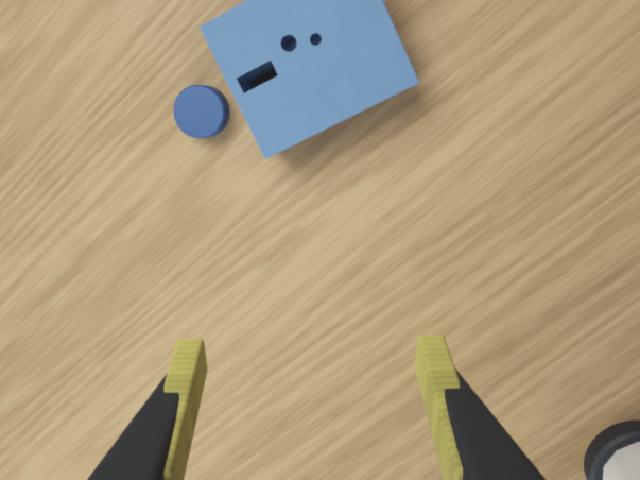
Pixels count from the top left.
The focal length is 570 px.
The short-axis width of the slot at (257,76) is 0.013 m.
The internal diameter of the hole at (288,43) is 0.012 m.
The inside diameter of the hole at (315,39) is 0.009 m.
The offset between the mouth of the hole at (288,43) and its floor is 0.020 m.
